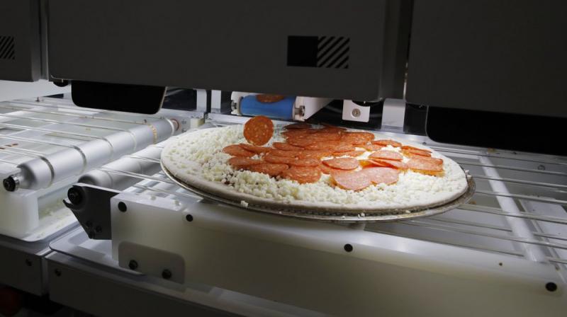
Query: will need to grip the metal bracket @ (92,209), how wide is it
[a] 0.10 meters
[b] 0.06 meters
Result: [b] 0.06 meters
Query: Length of the straight line joining the pepperoni slice @ (302,174) and the metal bracket @ (92,209)?
[a] 0.50 meters
[b] 0.35 meters
[c] 0.24 meters
[d] 0.72 meters
Result: [c] 0.24 meters
Query: Which is largest, the pizza or the pepperoni slice @ (302,174)?
[a] the pizza
[b] the pepperoni slice
Result: [a] the pizza
Query: Figure out the length of the blue cylindrical roller @ (268,107).
[a] 0.18 meters
[b] 0.39 meters
[c] 0.04 meters
[d] 0.08 meters
Result: [d] 0.08 meters
